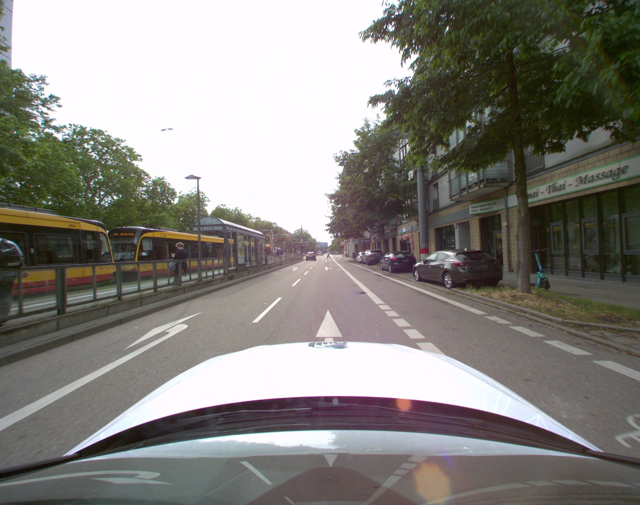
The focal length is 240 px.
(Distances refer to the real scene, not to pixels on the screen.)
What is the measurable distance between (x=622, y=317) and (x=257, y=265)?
17570mm

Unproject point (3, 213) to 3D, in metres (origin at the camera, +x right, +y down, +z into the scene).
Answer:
(-11.04, -1.28, 8.25)

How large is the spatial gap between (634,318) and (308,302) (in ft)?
21.4

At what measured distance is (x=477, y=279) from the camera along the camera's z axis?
319 inches

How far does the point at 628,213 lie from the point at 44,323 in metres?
15.1

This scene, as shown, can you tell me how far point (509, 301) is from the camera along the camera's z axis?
610cm

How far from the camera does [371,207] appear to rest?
871 inches

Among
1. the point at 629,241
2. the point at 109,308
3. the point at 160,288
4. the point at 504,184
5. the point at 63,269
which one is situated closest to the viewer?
the point at 63,269

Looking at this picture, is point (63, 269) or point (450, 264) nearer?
point (63, 269)

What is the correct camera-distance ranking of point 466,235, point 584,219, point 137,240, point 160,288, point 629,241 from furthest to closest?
point 466,235, point 137,240, point 584,219, point 629,241, point 160,288

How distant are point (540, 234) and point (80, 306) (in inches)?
629

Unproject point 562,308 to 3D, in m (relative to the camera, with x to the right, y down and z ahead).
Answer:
(5.14, 1.22, 5.18)

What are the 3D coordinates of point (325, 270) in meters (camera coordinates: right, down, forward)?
(0.10, 1.63, 19.91)

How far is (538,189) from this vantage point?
399 inches

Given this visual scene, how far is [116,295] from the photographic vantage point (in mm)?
6060

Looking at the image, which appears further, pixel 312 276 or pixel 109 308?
pixel 312 276

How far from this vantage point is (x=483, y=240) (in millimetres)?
14178

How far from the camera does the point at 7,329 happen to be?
3.78m

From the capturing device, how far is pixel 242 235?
1532 cm

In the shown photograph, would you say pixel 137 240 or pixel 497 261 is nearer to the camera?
pixel 497 261

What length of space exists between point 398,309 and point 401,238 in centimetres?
2383

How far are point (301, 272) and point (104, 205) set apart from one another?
44058mm

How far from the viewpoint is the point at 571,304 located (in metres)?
5.29
